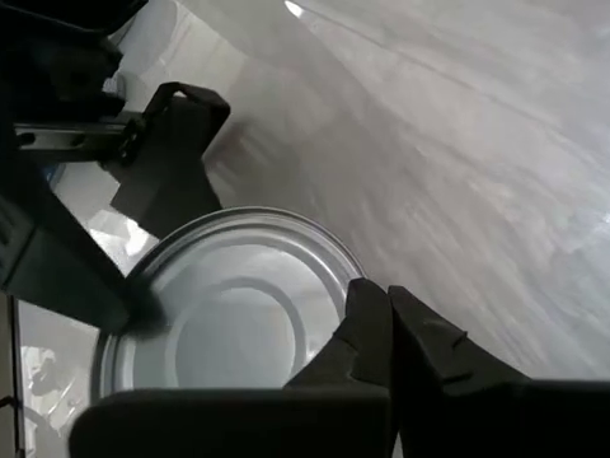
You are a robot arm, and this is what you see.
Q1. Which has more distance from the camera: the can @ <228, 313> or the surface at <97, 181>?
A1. The surface at <97, 181>.

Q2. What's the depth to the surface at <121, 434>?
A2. 3.8 centimeters.

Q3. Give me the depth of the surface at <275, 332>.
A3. 12.3 centimeters.

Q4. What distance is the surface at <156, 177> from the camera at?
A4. 18.0 centimeters.

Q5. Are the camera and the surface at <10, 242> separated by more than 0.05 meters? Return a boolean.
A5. True

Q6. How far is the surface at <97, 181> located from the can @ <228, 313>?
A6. 25.8 centimeters.

